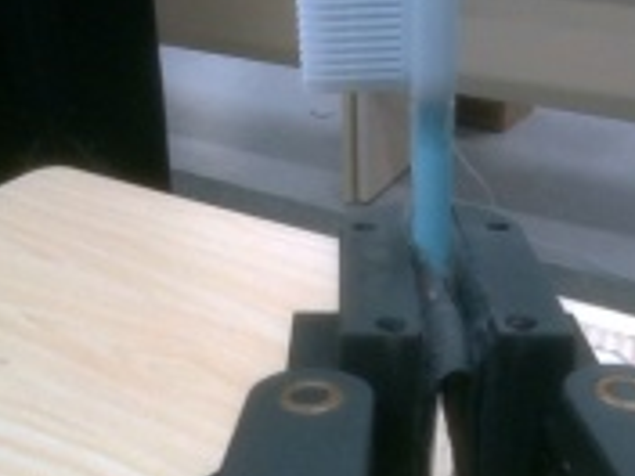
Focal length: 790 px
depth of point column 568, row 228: 189 centimetres
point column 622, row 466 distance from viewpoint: 6 centimetres
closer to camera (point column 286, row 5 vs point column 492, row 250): point column 492, row 250
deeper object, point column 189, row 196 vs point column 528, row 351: point column 189, row 196
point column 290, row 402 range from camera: 7 centimetres
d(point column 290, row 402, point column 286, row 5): 185 centimetres
